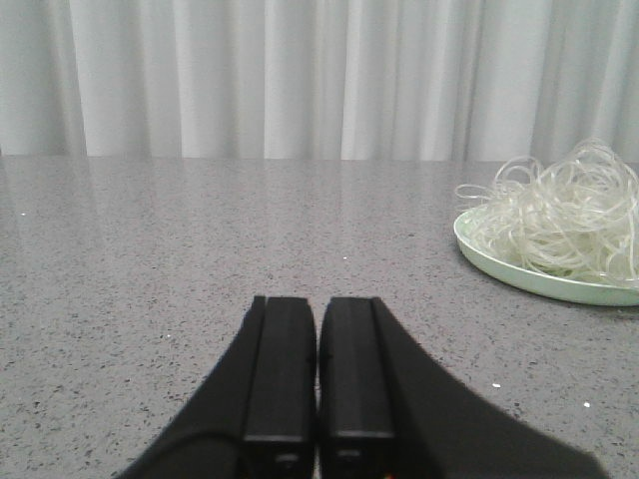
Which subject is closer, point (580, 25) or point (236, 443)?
point (236, 443)

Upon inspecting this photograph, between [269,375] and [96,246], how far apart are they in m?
0.402

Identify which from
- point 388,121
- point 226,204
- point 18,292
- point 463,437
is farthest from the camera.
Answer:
point 388,121

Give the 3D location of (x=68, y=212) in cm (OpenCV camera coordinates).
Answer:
(-27.1, -0.6, 53.1)

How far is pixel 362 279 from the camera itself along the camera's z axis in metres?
0.378

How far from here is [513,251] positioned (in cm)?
37.0

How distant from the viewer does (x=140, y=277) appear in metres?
0.378

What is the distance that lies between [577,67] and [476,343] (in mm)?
648

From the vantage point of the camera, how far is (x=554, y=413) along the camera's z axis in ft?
0.791

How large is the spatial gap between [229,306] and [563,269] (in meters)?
0.233

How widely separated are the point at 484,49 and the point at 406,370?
30.73 inches

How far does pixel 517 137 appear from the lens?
2.575 feet

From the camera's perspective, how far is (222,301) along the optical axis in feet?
1.126

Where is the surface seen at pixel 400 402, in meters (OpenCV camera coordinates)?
(0.012, 0.029, 0.076)

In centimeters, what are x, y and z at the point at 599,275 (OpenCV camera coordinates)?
(18.4, 3.9, 32.6)

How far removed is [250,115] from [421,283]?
0.510 metres

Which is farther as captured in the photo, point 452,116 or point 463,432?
point 452,116

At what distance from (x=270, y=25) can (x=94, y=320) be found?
0.549 meters

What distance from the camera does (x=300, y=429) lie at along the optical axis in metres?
0.073

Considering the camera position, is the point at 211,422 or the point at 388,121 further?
the point at 388,121

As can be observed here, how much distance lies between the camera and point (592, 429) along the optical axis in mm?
230

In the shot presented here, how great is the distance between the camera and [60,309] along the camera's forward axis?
332 millimetres

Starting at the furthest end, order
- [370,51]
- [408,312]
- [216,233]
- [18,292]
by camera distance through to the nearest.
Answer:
1. [370,51]
2. [216,233]
3. [18,292]
4. [408,312]
